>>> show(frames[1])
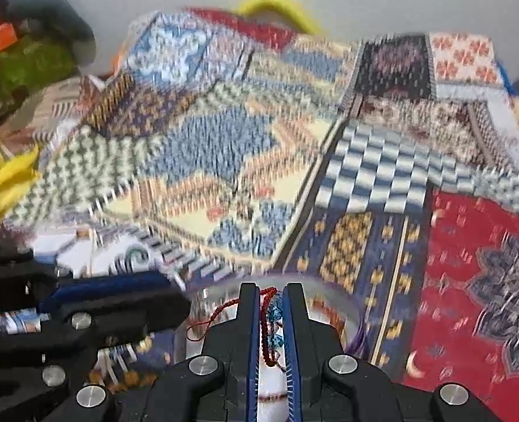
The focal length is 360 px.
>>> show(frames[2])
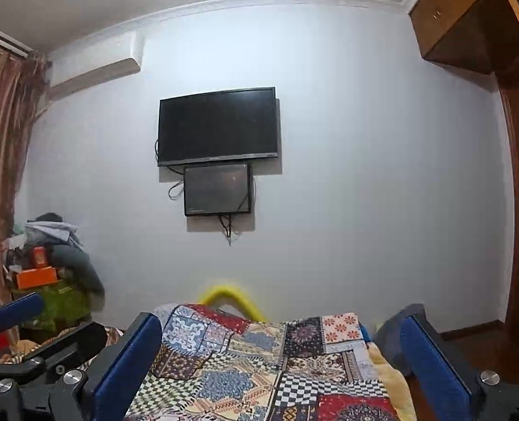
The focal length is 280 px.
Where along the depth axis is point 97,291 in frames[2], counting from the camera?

The camera is 169.2 cm from point 97,291 in frames[2].

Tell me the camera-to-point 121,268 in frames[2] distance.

Its depth is about 171.1 cm.

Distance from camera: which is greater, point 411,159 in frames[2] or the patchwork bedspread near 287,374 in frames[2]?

Point 411,159 in frames[2] is farther.

